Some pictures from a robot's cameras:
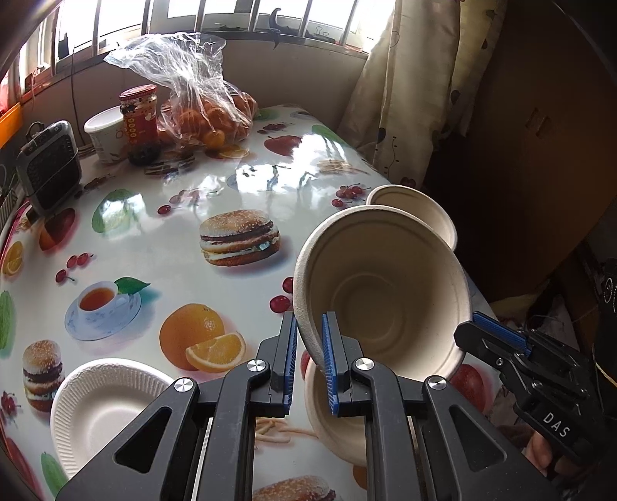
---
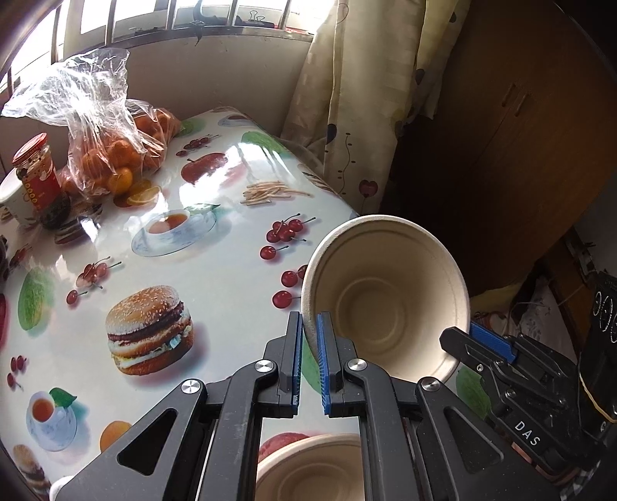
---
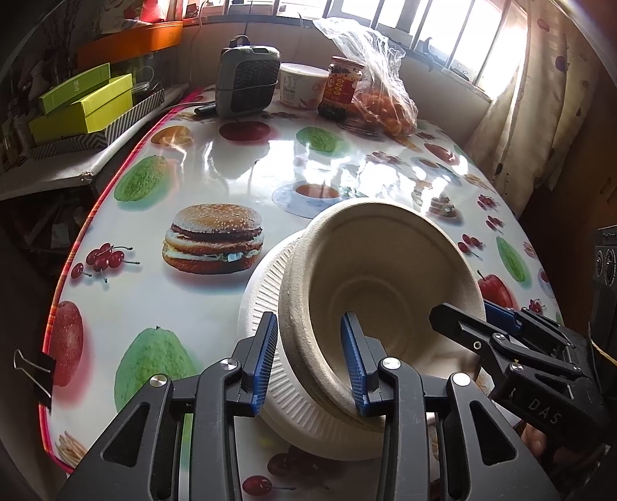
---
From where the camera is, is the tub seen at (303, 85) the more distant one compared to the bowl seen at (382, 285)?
yes
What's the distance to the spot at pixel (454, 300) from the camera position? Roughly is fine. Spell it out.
fourteen centimetres
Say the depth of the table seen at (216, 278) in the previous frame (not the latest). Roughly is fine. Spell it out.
twenty-three centimetres
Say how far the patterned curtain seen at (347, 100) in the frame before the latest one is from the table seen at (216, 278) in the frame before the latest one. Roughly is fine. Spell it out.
thirty-nine centimetres
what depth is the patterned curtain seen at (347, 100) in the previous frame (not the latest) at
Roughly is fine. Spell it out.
thirty-eight centimetres
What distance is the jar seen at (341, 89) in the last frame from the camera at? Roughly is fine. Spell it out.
thirty-six centimetres
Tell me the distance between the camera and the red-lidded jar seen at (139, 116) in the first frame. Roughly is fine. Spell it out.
twenty-five centimetres
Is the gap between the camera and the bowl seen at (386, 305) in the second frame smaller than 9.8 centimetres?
no
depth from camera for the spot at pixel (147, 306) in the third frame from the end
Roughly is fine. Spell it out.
nineteen centimetres
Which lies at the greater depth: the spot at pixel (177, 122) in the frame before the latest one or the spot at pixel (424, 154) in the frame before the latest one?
the spot at pixel (424, 154) in the frame before the latest one
